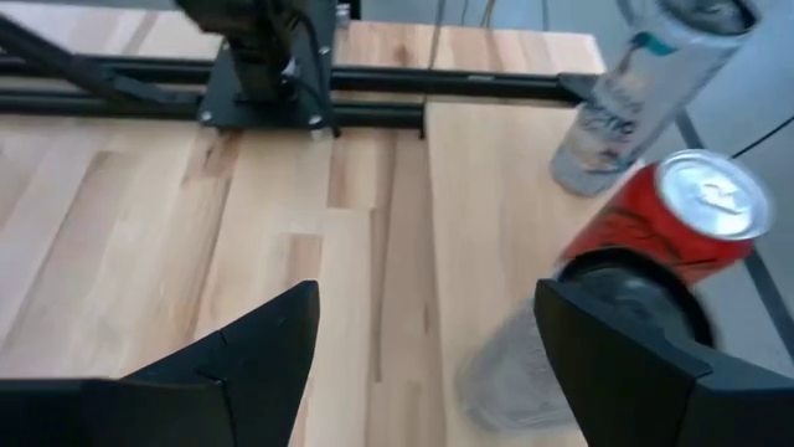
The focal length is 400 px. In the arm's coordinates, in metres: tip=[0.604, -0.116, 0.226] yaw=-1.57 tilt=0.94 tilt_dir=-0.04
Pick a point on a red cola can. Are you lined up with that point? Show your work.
Red cola can: pixel (687, 212)
Spot straight below the gripper: (393, 418)
Gap right in the picture ≈ 0.136 m
Gap up in the picture ≈ 0.070 m
Picture right, in the arm's axes = (cos(yaw), sin(yaw)) = (cos(-1.57), sin(-1.57)) = (0.001, -1.000)
Picture up, in the arm's axes = (-sin(yaw), cos(yaw)) = (1.000, 0.001)
Move = gap right × picture right + gap up × picture up = 0.136 × (0.001, -1.000) + 0.070 × (1.000, 0.001) = (0.070, -0.136) m
Target = tip + move = (0.604, -0.116) + (0.070, -0.136) = (0.674, -0.252) m
Length of the move = √(0.070² + (-0.136)²) = 0.153 m
Lined up (within 0.02 m)? 0.153 ≥ 0.02, so no
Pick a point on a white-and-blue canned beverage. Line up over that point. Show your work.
White-and-blue canned beverage: pixel (690, 32)
Spot straight below the gripper: (393, 418)
Gap right in the picture ≈ 0.151 m
Gap up in the picture ≈ 0.165 m
Picture right, in the arm's axes = (cos(yaw), sin(yaw)) = (cos(-1.57), sin(-1.57)) = (0.001, -1.000)
Picture up, in the arm's axes = (-sin(yaw), cos(yaw)) = (1.000, 0.001)
Move = gap right × picture right + gap up × picture up = 0.151 × (0.001, -1.000) + 0.165 × (1.000, 0.001) = (0.165, -0.151) m
Target = tip + move = (0.604, -0.116) + (0.165, -0.151) = (0.769, -0.267) m
Length of the move = √(0.165² + (-0.151)²) = 0.224 m
Lined up to begin with (within 0.02 m)? 0.224 ≥ 0.02, so no
